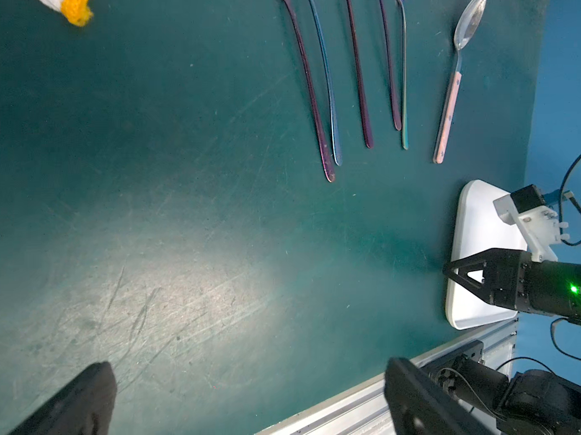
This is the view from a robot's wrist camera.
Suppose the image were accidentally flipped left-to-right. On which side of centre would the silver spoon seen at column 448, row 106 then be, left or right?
left
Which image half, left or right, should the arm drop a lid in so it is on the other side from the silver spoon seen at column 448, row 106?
left
